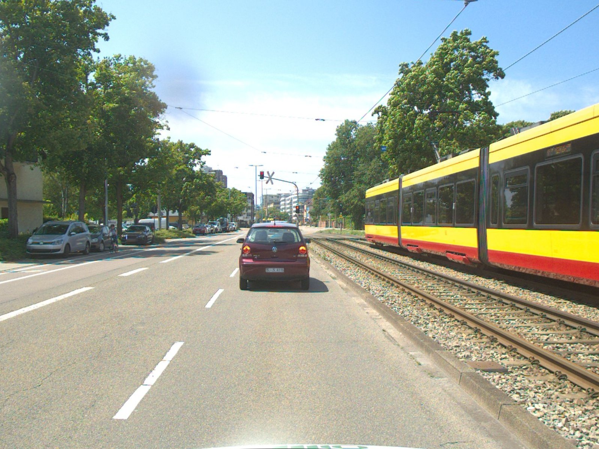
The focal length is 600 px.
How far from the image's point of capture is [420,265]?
2126 cm

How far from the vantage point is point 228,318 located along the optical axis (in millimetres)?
9488

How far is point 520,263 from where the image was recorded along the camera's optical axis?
1382cm

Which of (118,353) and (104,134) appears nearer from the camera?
(118,353)

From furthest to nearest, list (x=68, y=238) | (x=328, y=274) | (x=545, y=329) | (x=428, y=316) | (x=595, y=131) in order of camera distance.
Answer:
(x=68, y=238) > (x=328, y=274) > (x=595, y=131) > (x=428, y=316) > (x=545, y=329)

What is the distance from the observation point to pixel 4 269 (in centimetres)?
2221

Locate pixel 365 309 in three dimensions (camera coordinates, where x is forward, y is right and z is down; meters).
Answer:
(10.67, 1.17, 1.43)

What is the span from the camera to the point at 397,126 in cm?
5052

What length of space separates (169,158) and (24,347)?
149 feet

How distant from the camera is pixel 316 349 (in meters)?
7.35

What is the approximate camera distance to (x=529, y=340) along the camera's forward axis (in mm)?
7185

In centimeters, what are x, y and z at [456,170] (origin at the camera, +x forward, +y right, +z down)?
(1871, 484, -160)

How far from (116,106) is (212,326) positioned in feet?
110

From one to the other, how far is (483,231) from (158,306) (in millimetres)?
9146

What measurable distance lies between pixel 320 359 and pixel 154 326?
3.12 m

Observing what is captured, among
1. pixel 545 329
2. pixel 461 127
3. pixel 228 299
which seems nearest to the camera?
pixel 545 329

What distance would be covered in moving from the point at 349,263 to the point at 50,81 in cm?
2003

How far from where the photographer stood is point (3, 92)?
2776 cm

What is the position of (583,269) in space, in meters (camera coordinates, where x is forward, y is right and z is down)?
(10.98, 5.10, 0.78)

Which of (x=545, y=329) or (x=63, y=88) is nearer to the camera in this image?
(x=545, y=329)

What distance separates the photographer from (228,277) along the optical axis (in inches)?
657

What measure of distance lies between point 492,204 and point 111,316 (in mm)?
10212

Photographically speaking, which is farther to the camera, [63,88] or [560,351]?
[63,88]
